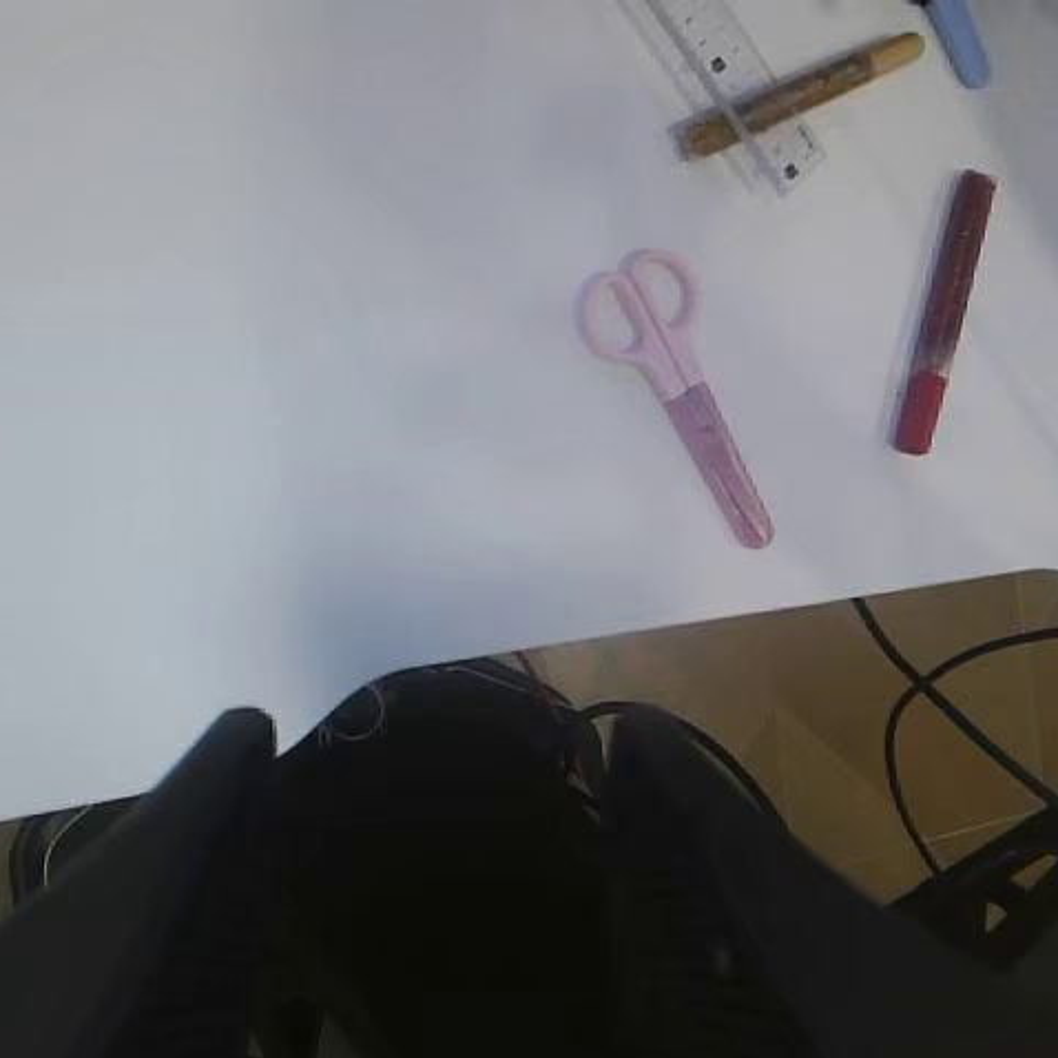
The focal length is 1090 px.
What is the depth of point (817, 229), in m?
0.45
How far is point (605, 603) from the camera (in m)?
0.41
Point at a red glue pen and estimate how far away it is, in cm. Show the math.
Pixel: (944, 308)
Endpoints: (909, 452), (980, 173)
Span in pixels = sqrt((980 - 909)**2 + (452 - 173)**2) = 288 px
Actual span ~ 12.9 cm
Depth = focal length * actual span / span in pixels = 1090 * 12.9 / 288 = 48.8 cm
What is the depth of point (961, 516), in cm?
46.8
